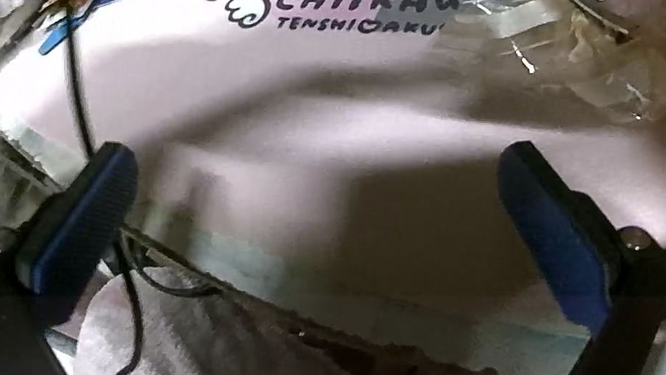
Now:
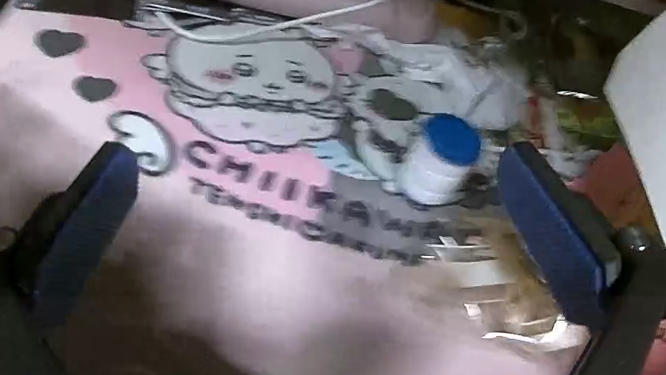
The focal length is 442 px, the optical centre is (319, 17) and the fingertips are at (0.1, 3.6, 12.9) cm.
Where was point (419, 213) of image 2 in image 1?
out of view
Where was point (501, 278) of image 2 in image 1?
[540, 19]
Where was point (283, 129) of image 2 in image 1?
out of view
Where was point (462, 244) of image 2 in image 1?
out of view
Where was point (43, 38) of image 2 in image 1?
out of view
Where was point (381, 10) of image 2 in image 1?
out of view
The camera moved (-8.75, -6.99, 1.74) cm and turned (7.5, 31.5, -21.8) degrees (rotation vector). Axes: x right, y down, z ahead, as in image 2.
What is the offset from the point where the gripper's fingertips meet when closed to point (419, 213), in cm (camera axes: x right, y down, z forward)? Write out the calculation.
Same point in image 1: out of view, so can't triangulate
Depth ~ 18.7 cm
Right of the camera ~ 4.6 cm
Down from the camera ~ 9.1 cm
From the fingertips = (right, down, depth) - fingertips = (4.6, 9.1, 18.7) - (0.1, 3.6, 12.9) = (4.5, 5.5, 5.8) cm
Is that point where the fingertips would close? no
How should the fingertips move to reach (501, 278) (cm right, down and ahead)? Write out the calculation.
Same point in image 1: (540, 19)
Lens distortion: too large to triangulate
Depth ~ 14.1 cm
Right of the camera ~ 7.1 cm
Down from the camera ~ 10.3 cm
From the fingertips = (right, down, depth) - fingertips = (7.1, 10.3, 14.1) - (0.1, 3.6, 12.9) = (7.0, 6.7, 1.2) cm
Is that point where the fingertips would close? no
